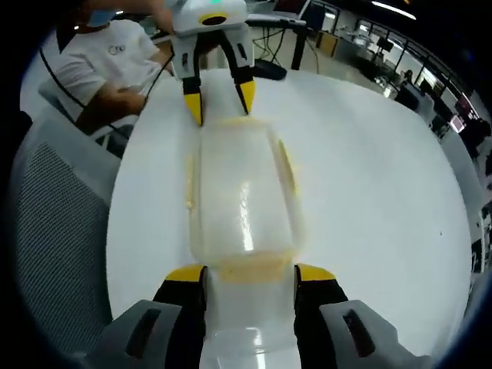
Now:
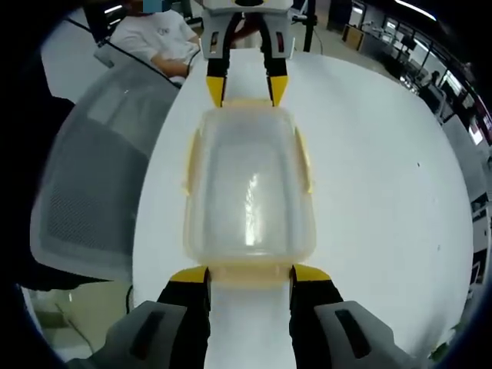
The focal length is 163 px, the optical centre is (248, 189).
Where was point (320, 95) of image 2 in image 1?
[354, 170]
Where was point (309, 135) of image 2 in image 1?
[349, 276]
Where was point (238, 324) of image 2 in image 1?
out of view
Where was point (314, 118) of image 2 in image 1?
[355, 234]
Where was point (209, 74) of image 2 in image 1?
moved
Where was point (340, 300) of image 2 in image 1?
on the gripper
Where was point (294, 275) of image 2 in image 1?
on the gripper
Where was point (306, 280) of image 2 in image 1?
on the gripper
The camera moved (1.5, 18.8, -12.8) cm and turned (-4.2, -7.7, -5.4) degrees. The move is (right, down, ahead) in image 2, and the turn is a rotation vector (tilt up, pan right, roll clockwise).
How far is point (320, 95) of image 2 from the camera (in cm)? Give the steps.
Match in image 1: (354, 170)
Lens distortion: too large to triangulate
Depth by eye ~ 30.0 cm
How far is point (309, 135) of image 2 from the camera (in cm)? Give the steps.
Match in image 1: (349, 276)
Lens distortion: too large to triangulate
Depth by eye ~ 25.3 cm
